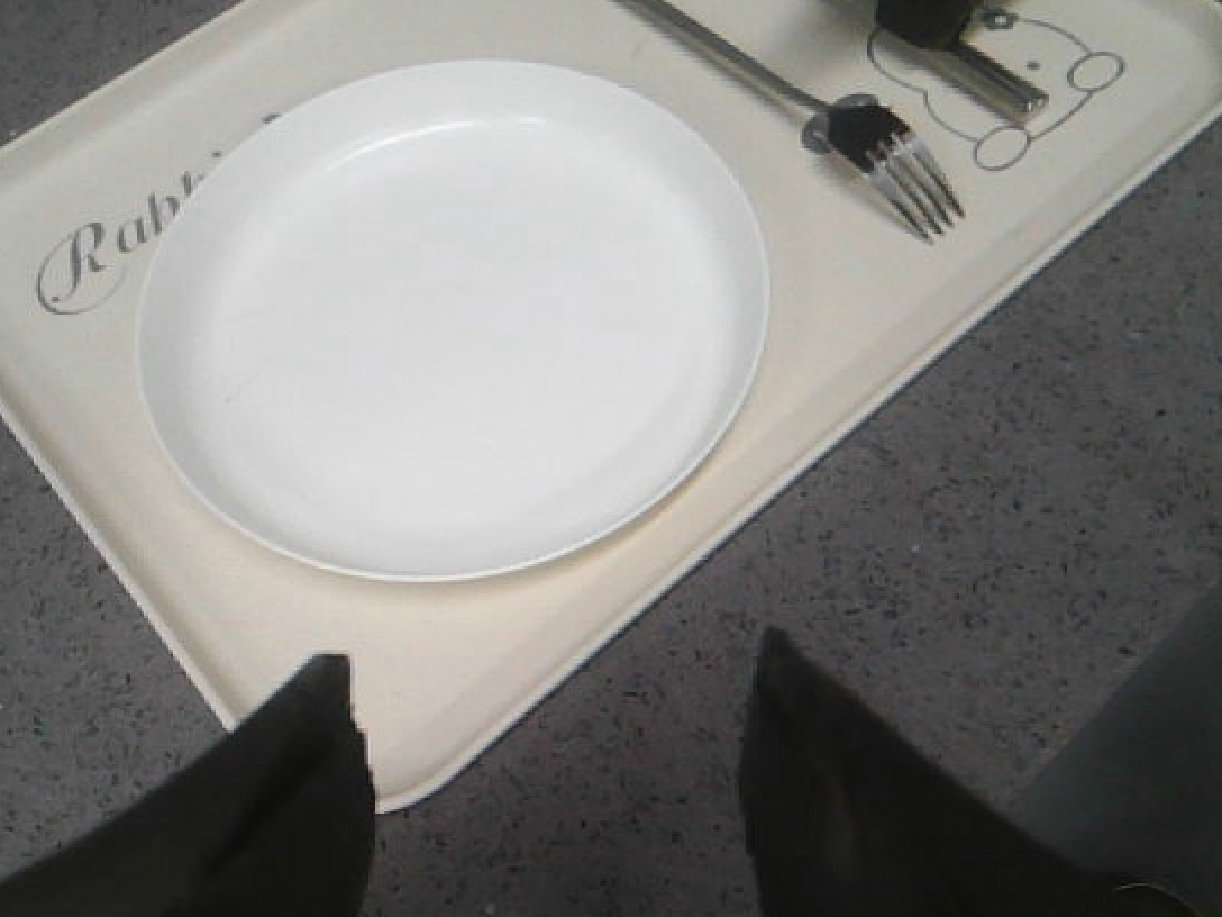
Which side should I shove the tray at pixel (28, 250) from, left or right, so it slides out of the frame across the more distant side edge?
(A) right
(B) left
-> B
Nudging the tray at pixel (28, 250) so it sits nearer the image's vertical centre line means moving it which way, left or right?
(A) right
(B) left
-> A
